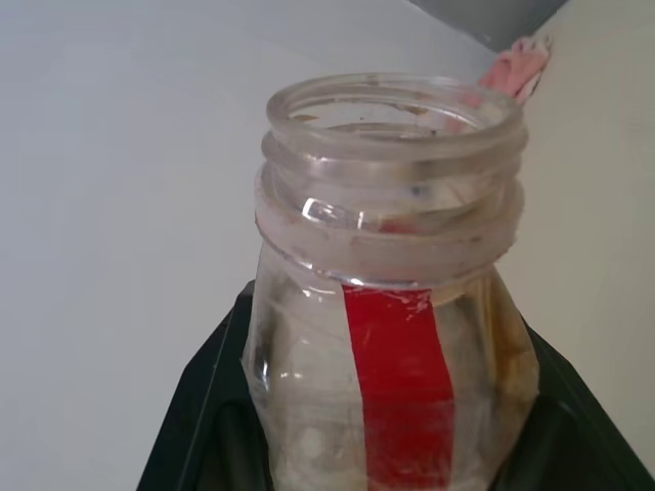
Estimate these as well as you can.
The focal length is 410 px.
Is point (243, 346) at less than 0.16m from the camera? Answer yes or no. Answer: yes
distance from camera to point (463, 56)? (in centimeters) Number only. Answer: 83.3
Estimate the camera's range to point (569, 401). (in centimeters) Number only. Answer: 6.6
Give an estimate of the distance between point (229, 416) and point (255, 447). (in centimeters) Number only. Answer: 0.7
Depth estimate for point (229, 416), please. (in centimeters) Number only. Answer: 6.1
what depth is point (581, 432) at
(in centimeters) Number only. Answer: 6.3
